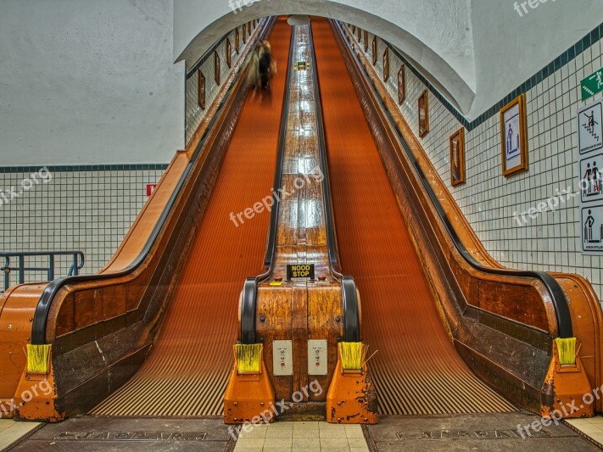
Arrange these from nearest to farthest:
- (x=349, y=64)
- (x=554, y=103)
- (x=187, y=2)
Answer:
(x=554, y=103) < (x=187, y=2) < (x=349, y=64)

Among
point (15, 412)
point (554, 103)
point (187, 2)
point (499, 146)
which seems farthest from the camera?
point (187, 2)

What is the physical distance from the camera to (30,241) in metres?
5.75

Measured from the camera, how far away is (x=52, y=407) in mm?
2529

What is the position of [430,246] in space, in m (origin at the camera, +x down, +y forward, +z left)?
(0.20, 4.48, -1.28)

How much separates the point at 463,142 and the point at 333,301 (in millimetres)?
2639

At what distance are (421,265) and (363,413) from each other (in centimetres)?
223

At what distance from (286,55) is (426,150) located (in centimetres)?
675

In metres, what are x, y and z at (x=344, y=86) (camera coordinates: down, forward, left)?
(-2.88, 9.31, -0.89)

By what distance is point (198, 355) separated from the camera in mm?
3514

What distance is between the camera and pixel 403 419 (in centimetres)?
258

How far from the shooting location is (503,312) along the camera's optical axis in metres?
3.01

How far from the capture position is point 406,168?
5395 millimetres

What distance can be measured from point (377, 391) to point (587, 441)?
120 cm

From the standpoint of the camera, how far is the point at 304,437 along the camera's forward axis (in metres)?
2.36

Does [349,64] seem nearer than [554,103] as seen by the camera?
No

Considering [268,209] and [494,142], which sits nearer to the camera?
[494,142]

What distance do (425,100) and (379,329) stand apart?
3192 mm

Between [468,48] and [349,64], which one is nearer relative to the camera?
[468,48]

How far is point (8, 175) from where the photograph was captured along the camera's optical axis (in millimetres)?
5766

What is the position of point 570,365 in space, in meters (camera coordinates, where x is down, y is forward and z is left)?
(0.77, 2.50, -1.49)

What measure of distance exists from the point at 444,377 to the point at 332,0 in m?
3.75

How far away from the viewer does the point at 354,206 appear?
5.37 meters
